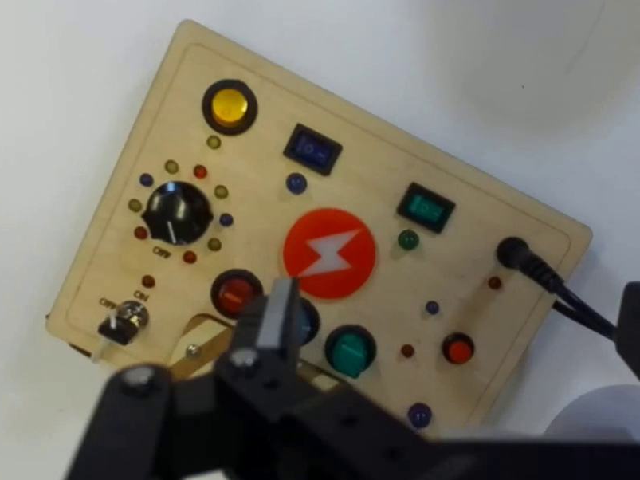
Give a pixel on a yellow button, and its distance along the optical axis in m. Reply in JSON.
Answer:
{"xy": [230, 107], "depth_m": 0.240}

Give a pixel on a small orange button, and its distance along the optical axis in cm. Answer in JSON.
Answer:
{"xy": [459, 350], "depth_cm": 24.7}

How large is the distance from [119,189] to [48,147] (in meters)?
0.05

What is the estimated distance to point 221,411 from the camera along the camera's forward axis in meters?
0.11

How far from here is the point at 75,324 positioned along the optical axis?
26.3 cm

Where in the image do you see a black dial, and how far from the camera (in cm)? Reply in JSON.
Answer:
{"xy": [178, 213], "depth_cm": 24.3}

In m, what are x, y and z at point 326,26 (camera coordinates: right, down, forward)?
(0.003, -0.095, 0.260)

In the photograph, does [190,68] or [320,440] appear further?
[190,68]

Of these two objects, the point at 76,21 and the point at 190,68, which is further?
the point at 76,21

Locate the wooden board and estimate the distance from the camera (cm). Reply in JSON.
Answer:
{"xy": [363, 163], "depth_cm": 24.3}

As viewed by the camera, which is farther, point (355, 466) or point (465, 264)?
point (465, 264)

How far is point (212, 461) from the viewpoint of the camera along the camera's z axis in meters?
0.12

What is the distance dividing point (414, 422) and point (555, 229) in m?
0.10

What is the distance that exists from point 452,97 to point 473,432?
151 millimetres

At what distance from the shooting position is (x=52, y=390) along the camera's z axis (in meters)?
0.30

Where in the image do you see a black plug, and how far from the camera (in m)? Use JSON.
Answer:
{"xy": [514, 254], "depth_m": 0.236}

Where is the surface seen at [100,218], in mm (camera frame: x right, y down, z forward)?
(-93, -9, 253)

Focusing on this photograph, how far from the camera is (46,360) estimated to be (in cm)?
29.7

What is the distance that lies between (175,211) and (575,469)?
0.19 meters

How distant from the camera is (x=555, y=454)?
3.65 inches

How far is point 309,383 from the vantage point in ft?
0.36

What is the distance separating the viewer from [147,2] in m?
0.26
